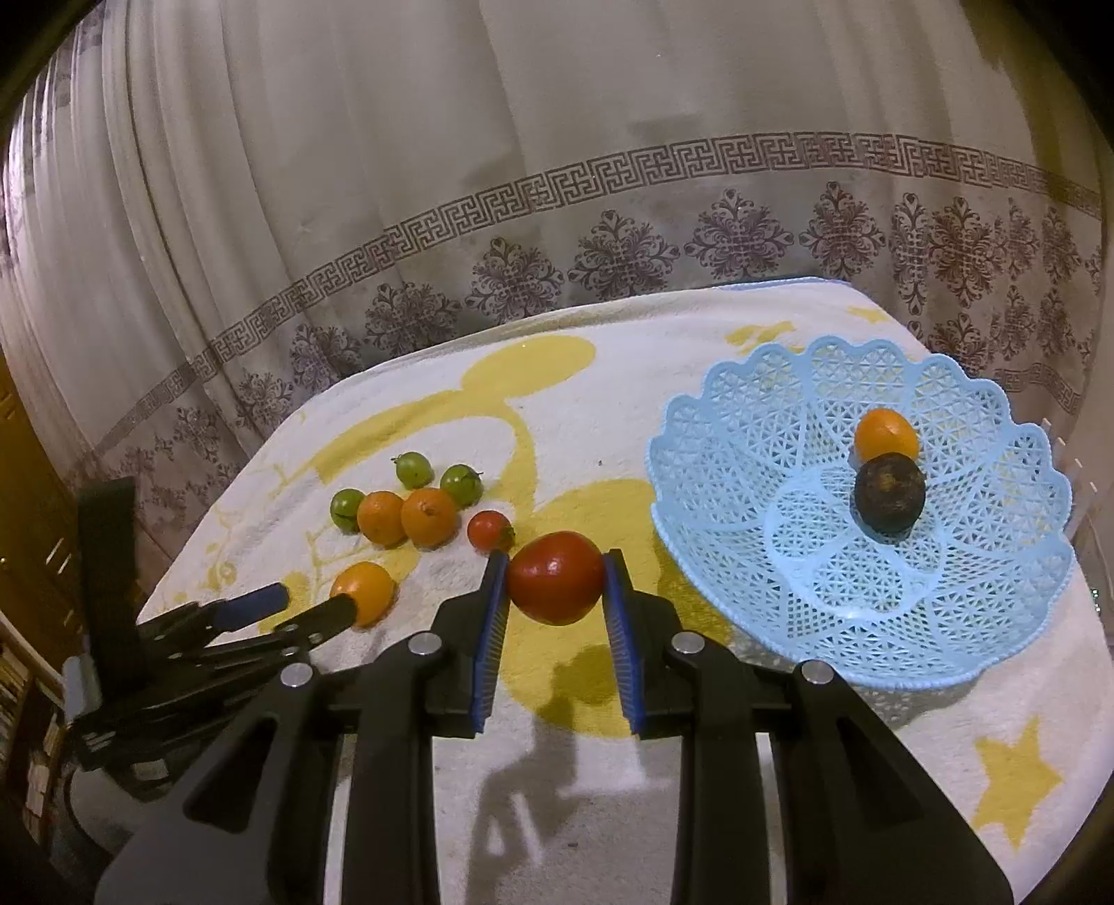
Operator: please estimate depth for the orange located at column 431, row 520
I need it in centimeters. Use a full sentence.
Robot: In camera coordinates, the orange located at column 431, row 520 has a depth of 26.7 centimeters.
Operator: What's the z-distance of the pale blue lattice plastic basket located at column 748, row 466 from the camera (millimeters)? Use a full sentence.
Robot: The estimated depth of the pale blue lattice plastic basket located at column 748, row 466 from the camera is 222 millimeters.
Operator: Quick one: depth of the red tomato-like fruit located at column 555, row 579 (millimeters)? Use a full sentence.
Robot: The range from the camera to the red tomato-like fruit located at column 555, row 579 is 109 millimeters.
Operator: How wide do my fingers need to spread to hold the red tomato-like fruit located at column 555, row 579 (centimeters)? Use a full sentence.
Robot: For the red tomato-like fruit located at column 555, row 579, the width is 2.7 centimeters.
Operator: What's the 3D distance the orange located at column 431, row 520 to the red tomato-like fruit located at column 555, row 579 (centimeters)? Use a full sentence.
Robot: The orange located at column 431, row 520 and the red tomato-like fruit located at column 555, row 579 sit about 17.7 centimeters from each other.
